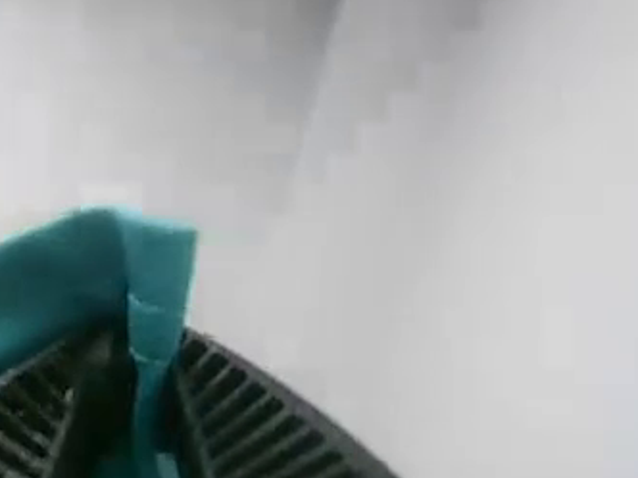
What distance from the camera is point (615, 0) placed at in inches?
38.21

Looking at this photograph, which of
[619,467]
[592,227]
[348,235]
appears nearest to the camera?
[619,467]

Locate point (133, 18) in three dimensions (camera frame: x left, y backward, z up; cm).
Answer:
(34.6, -159.4, 41.6)

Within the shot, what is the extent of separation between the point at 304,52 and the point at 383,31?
0.172 meters

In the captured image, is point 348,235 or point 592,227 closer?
point 592,227

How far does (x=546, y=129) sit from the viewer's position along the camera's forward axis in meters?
1.043

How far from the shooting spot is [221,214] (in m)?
1.520

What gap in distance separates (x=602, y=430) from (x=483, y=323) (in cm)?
26.8

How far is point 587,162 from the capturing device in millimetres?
941

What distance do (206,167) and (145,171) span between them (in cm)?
11.0

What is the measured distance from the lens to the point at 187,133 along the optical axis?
1551mm

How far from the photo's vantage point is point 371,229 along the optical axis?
1435 mm

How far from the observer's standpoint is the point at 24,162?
1.505 meters

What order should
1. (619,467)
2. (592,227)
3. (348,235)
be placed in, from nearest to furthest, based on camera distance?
(619,467) < (592,227) < (348,235)

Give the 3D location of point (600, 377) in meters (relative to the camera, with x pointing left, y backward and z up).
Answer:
(-0.242, -0.821, -0.119)

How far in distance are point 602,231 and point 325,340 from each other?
0.600 m

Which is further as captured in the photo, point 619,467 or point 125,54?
point 125,54

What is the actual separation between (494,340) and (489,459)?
13.1 cm

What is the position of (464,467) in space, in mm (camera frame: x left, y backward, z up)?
(-153, -1004, -246)

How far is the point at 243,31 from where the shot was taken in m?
1.609

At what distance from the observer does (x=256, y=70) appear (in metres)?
1.593

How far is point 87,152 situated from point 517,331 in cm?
86.2
